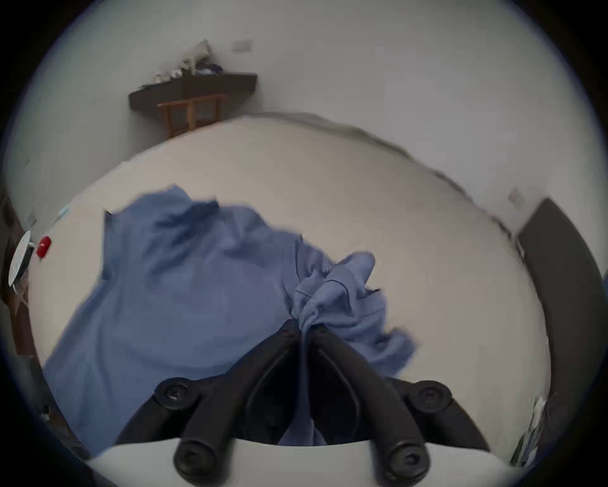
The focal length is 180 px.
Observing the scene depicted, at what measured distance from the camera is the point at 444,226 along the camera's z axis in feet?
1.42

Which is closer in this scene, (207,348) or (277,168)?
(207,348)

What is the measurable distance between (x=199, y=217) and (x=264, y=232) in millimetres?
92

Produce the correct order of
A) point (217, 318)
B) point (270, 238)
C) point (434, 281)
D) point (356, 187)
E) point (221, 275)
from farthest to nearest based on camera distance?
1. point (356, 187)
2. point (434, 281)
3. point (270, 238)
4. point (221, 275)
5. point (217, 318)

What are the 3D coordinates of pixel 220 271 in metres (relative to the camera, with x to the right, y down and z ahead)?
(-0.094, 0.031, 0.186)

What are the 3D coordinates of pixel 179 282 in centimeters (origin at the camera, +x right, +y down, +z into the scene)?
(-13.8, 4.2, 16.6)

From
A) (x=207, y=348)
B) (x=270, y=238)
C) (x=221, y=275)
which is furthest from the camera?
(x=270, y=238)

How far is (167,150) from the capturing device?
0.35 metres

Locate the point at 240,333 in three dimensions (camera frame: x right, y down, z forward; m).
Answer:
(-0.060, 0.084, 0.150)

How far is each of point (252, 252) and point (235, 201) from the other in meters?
0.12

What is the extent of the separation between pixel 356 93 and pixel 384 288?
110.6 centimetres

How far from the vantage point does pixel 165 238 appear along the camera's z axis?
17.8 centimetres

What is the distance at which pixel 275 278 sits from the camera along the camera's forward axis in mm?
193

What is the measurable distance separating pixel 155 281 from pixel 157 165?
1.045 feet

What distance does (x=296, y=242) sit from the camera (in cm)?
22.6

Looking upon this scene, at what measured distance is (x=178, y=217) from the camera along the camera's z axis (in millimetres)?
193

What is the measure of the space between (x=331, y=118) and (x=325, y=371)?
1.24 meters

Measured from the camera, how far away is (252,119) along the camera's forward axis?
0.61 metres

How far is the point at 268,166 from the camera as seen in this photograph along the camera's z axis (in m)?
0.37

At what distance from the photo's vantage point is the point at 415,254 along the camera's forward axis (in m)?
0.31

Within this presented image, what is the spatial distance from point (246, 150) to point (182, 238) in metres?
0.32

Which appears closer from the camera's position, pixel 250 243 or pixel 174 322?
pixel 174 322

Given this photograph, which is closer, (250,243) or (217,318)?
(217,318)
